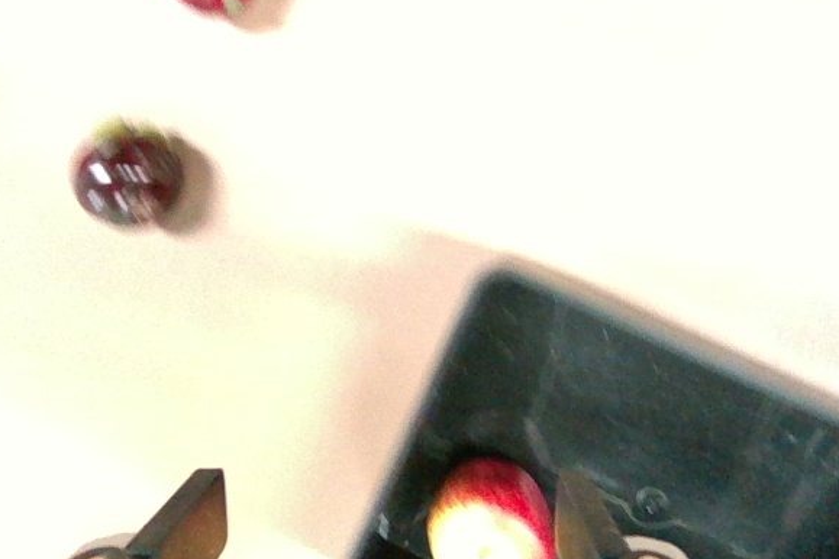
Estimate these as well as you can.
remaining stroke from fingertips to the apple at x=490, y=522 - 13.7cm
lateral move to align with the apple at x=490, y=522 - Right: 4.5cm
